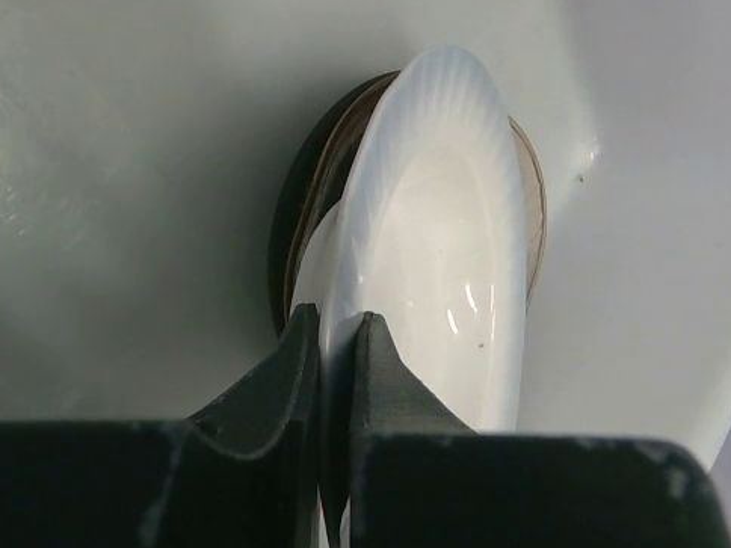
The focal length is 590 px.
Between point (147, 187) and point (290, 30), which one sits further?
point (290, 30)

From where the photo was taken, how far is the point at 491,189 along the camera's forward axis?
8.59 inches

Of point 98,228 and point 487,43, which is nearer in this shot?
point 98,228

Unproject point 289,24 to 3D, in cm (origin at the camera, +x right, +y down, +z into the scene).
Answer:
(-2.8, -9.2, 21.4)

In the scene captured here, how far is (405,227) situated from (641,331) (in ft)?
0.512

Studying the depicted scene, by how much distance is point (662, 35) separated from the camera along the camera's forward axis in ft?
0.975

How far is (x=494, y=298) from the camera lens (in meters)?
0.234

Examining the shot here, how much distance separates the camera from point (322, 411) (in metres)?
0.101

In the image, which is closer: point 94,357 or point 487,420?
point 94,357

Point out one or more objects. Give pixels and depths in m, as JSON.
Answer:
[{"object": "dark plate", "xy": [287, 219], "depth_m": 0.205}, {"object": "plastic bin", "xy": [118, 68], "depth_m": 0.179}, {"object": "white plate", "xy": [437, 249], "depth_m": 0.212}]

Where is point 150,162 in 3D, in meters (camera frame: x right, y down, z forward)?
(-0.070, -0.036, 0.192)

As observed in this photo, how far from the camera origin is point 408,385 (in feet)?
0.310

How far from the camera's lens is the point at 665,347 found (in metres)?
0.274

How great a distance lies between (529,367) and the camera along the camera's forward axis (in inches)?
11.65

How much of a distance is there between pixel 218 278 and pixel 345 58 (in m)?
0.101

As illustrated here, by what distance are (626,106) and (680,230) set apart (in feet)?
0.261

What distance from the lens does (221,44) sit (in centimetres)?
19.9
